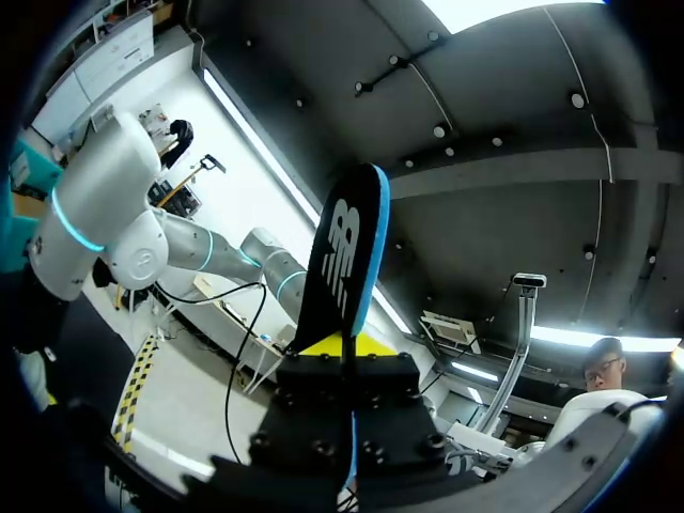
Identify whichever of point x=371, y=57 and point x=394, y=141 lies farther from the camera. Point x=394, y=141 sits farther back.
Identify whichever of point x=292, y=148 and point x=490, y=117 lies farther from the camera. Point x=292, y=148 sits farther back.
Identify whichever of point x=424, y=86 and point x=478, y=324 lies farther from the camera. Point x=478, y=324 sits farther back.
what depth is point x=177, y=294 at It's roughly 2.31 m from the lens.
